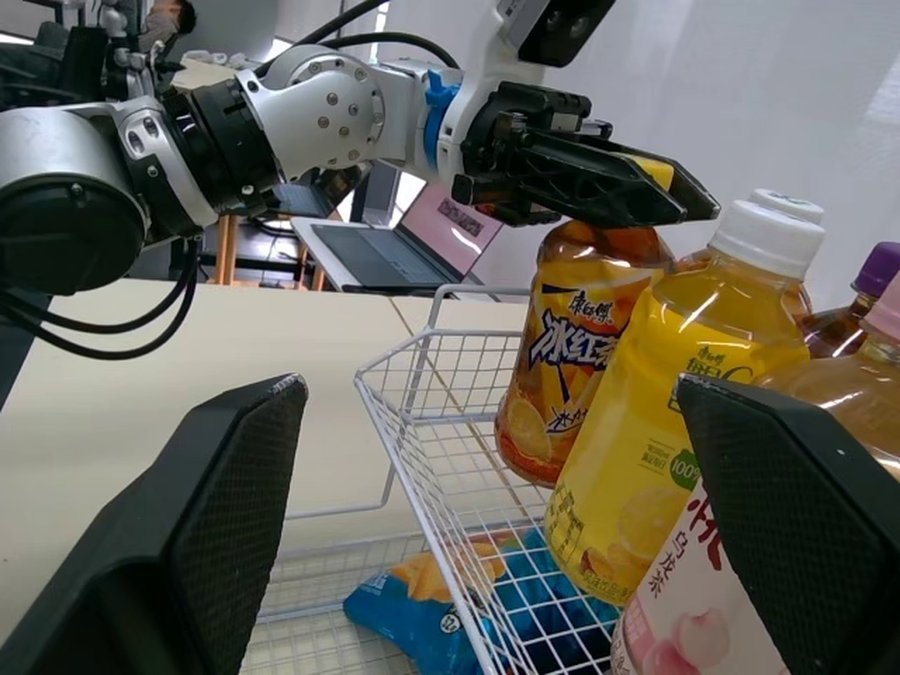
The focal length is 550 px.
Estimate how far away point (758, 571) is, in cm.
7.9
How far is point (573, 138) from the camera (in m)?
0.264
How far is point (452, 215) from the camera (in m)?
1.286
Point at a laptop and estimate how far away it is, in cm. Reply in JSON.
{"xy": [388, 256], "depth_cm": 121.8}
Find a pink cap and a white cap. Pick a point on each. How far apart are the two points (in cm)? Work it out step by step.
Pink cap: pixel (876, 319), depth ≈ 13.9 cm
White cap: pixel (769, 239), depth ≈ 17.9 cm
Difference in the image plane ≈ 2.8 cm
Depth difference = 17.9 - 13.9 = 4.0 cm
Total distance = √(difference in the image plane² + depth difference²) = √(2.8² + 4.0²) = 4.9 cm
